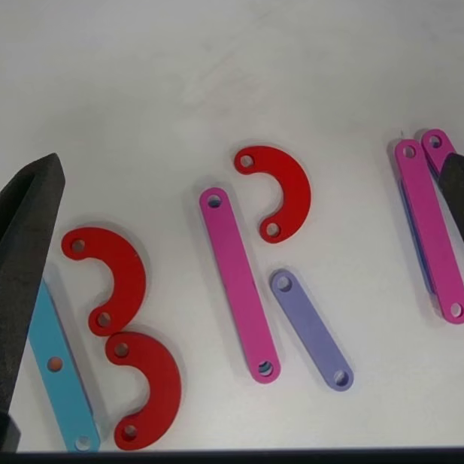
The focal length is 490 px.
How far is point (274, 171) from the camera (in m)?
0.338
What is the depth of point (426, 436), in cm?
32.1
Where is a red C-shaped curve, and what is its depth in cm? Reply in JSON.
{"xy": [93, 243], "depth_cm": 31.7}
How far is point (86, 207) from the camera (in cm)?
32.7
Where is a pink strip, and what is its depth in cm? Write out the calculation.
Pixel: (213, 199)
Endpoints: (210, 189), (269, 382)
Size in pixels = sqrt((269 - 210)^2 + (382 - 189)^2) = 202 px
Real size: about 13.1 cm
Distance = focal length * real size / size in pixels = 490 * 13.1 / 202 = 31.8 cm
